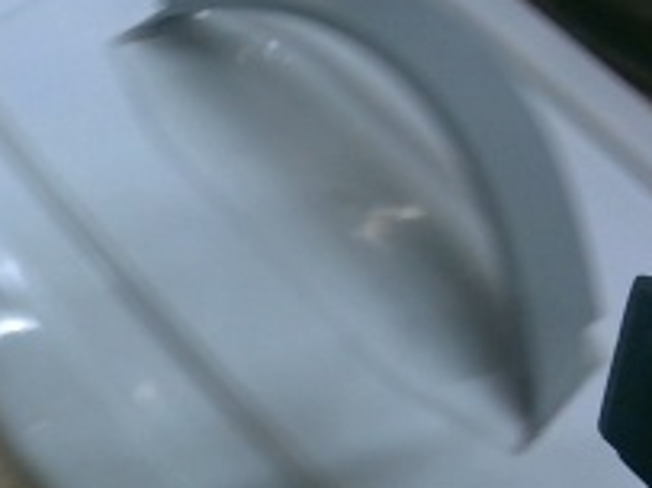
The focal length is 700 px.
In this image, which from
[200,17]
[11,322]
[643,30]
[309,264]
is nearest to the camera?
[11,322]

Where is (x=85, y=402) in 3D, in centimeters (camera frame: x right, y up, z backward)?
(-4.6, -3.0, -12.7)

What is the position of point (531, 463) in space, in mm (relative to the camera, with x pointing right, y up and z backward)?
(42, -46, -152)

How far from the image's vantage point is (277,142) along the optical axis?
17.3 centimetres

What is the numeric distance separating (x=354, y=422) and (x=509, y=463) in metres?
0.033

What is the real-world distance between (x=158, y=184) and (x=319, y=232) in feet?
0.128

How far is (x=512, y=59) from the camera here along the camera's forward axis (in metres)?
0.211

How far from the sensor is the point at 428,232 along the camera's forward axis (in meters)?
0.173

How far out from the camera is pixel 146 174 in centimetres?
15.9

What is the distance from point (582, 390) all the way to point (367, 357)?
0.159 feet

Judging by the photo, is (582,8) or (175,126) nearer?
(175,126)

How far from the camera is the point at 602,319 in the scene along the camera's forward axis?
6.81 inches

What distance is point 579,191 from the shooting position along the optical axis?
0.193 metres

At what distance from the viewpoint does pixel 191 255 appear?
15.3 centimetres

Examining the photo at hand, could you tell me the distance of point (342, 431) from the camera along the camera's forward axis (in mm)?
143

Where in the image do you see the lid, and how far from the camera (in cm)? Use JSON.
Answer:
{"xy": [252, 290], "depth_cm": 15.3}

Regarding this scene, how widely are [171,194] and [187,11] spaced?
5.2 cm

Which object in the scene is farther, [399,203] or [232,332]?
[399,203]
